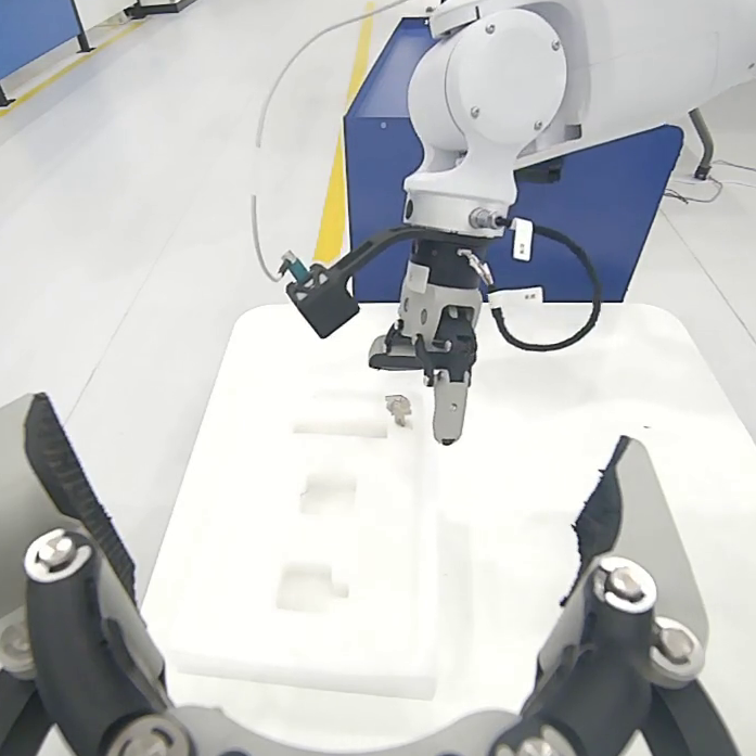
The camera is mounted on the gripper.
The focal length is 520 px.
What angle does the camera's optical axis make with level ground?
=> 43 degrees
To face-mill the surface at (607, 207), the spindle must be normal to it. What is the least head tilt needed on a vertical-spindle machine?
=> 89 degrees
